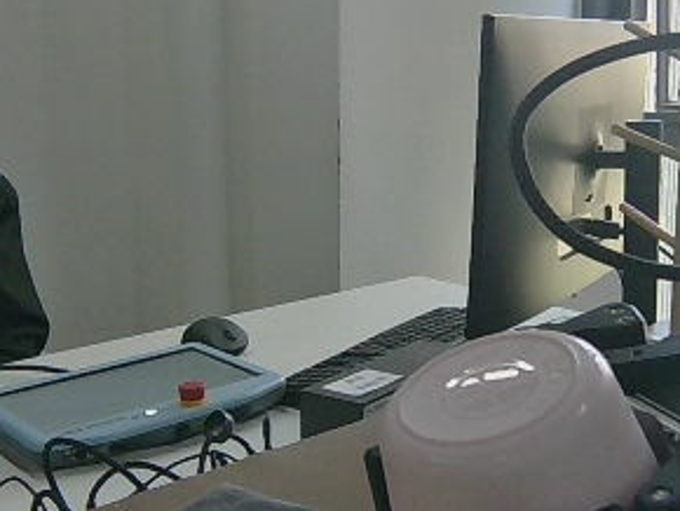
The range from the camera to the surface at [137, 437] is 114.0 cm.
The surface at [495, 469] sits 23.7 cm from the camera.
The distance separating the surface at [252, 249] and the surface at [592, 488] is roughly 255.3 cm.
